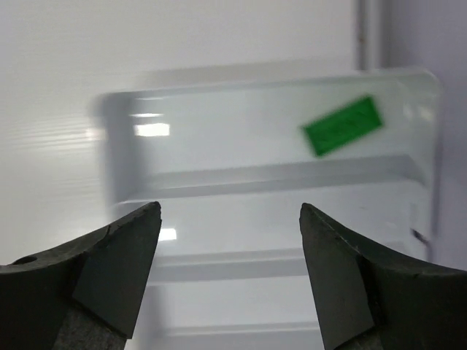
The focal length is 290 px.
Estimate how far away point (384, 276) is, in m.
0.063
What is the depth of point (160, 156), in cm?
26.6
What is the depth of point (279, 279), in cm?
28.0
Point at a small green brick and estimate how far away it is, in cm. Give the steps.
Pixel: (354, 120)
Endpoints: (309, 142), (376, 110)
Size in the image = √((376 - 309)² + (142 - 110)²) = 74 px
Real size ≈ 6.1 cm
Distance from the camera = focal length · real size / size in the image = 290 · 6.1 / 74 = 23.9 cm
